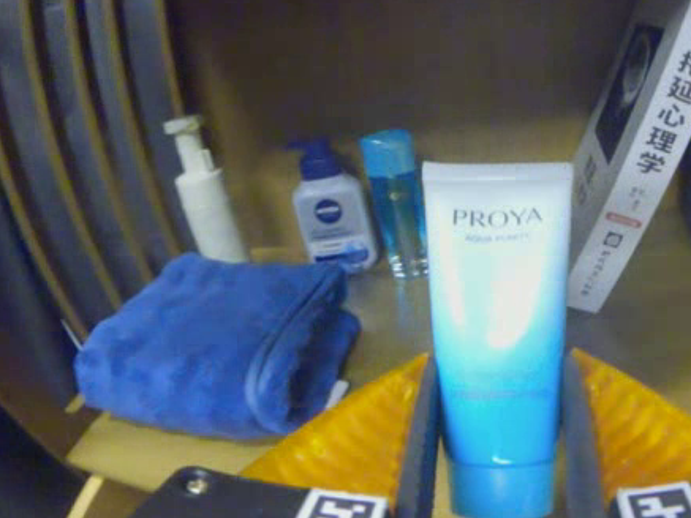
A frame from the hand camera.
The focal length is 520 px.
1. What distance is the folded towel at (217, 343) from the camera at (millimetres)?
298 mm or so.
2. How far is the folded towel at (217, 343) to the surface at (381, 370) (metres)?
Estimated: 0.109 m.
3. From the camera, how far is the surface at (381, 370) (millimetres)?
That's 339 mm.
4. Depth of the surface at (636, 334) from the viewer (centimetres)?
It's about 29.5 cm away.
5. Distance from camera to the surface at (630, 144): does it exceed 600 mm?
no
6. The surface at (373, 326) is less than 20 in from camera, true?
yes
